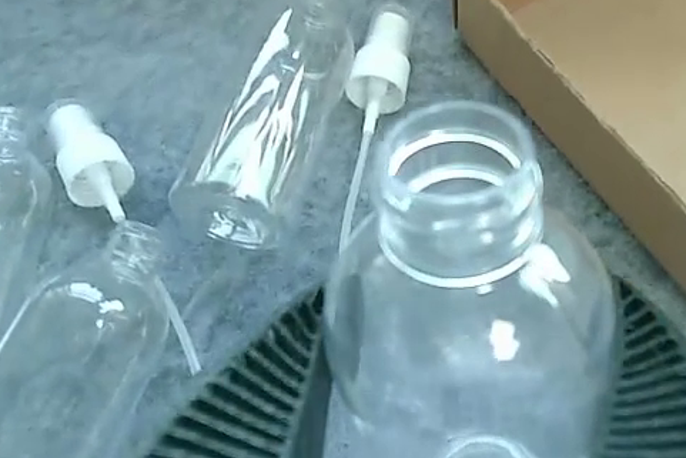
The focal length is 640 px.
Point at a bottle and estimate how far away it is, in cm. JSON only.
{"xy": [471, 306], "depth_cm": 9.6}
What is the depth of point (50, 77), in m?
0.279
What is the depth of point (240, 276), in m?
0.222
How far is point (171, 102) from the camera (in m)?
0.266
